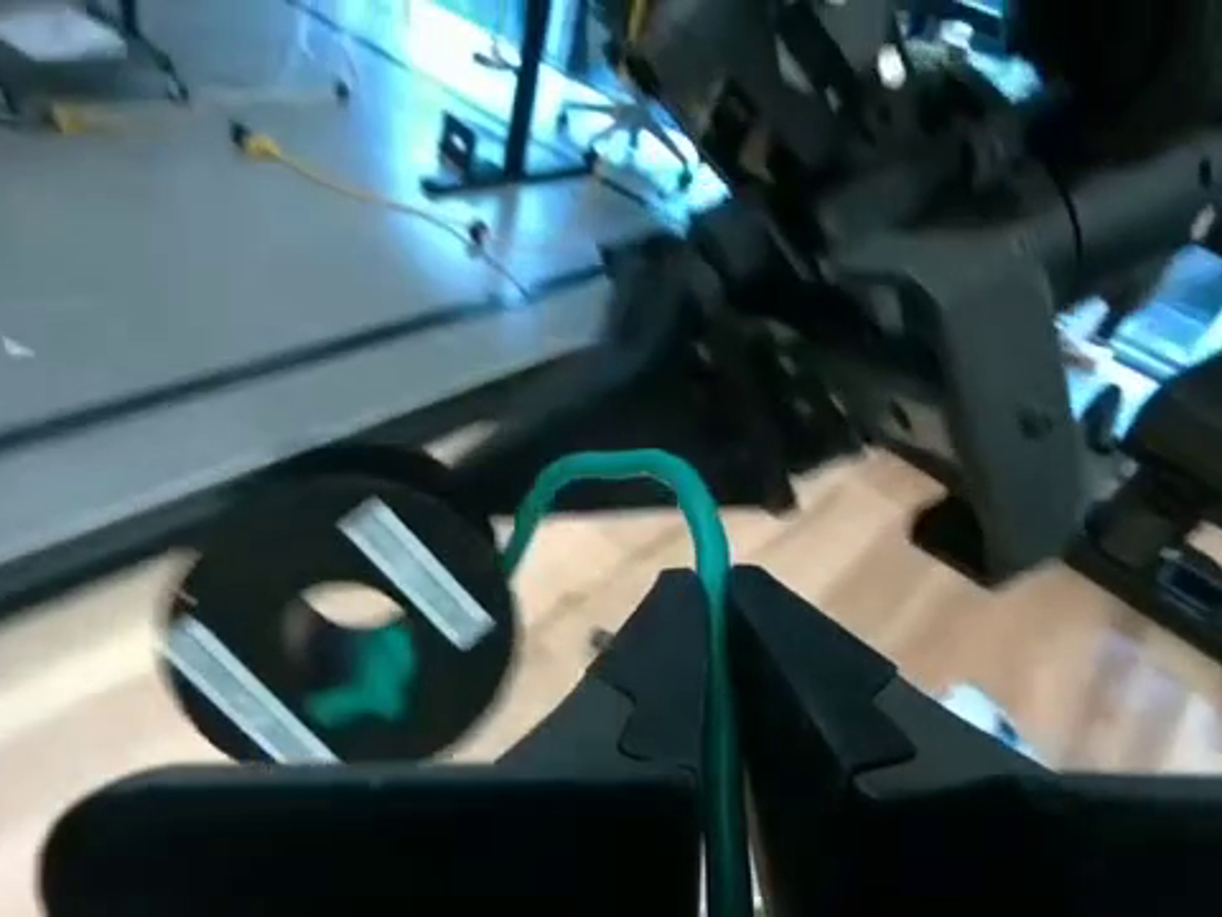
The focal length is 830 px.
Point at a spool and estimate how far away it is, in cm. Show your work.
Position in the image: (301, 689)
Edges: (166, 617), (515, 617)
Size in pixels = 515 − 166 = 349 px
Physical size ≈ 6.4 cm
Depth = focal length × physical size / size in pixels = 830 × 6.4 / 349 = 15.2 cm
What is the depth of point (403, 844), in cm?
3.5
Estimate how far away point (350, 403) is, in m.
1.823
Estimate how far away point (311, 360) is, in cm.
191.3
